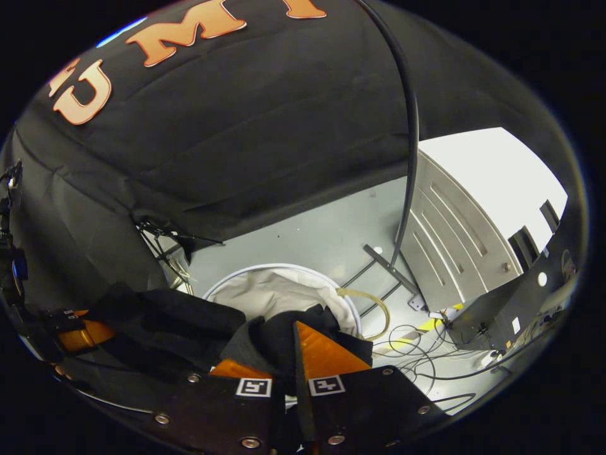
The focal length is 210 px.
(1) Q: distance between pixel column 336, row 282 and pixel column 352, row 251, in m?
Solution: 0.193 m.
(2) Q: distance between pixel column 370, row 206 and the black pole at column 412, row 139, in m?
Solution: 0.821 m.
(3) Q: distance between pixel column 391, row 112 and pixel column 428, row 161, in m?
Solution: 0.613 m.
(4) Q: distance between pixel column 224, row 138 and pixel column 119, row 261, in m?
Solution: 0.840 m.
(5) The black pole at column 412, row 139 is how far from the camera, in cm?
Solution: 28.7 cm.
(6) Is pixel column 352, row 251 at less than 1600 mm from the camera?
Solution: Yes.
